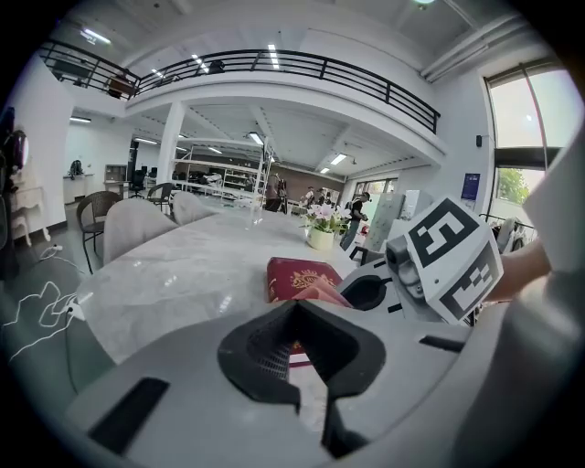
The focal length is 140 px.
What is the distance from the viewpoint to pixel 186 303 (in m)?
0.18

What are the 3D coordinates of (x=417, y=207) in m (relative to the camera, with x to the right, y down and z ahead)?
(2.382, -0.472, 2.123)

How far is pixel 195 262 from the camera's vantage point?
0.930 ft

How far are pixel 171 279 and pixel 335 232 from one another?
0.57m

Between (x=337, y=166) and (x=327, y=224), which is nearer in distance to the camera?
(x=327, y=224)

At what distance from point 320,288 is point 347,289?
0.140ft

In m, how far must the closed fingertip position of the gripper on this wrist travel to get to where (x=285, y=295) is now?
0.12

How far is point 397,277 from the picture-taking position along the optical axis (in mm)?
121

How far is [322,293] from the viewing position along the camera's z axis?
14.2 centimetres

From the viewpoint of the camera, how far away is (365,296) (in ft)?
0.51

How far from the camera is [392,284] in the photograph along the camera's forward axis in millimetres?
121

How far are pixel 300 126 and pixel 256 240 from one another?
358.6 centimetres

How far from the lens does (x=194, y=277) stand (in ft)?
0.79

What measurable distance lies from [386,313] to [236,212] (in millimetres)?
900

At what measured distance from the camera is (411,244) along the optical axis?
0.343 feet

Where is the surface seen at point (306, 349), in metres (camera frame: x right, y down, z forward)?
(0.010, 0.089, 0.086)

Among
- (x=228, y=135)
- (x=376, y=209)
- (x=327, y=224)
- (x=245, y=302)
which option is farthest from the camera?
(x=228, y=135)

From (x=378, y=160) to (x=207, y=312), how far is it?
15.573ft

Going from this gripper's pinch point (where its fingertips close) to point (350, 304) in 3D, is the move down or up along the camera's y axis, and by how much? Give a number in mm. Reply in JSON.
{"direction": "down", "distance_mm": 35}

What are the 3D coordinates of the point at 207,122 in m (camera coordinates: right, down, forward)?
(-2.488, -3.146, 2.949)

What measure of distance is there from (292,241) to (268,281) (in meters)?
0.32

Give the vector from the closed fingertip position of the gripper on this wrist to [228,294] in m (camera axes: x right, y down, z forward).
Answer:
(-0.130, 0.064, 0.123)

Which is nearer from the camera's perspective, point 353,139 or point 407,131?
point 407,131

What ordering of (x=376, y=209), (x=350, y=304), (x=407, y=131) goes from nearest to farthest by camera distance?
(x=350, y=304)
(x=407, y=131)
(x=376, y=209)

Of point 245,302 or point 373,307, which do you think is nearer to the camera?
point 373,307

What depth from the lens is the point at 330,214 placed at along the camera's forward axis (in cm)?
51.7

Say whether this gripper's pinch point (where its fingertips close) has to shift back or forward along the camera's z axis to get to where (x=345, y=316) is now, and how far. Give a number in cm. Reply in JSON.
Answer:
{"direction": "back", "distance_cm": 3.9}
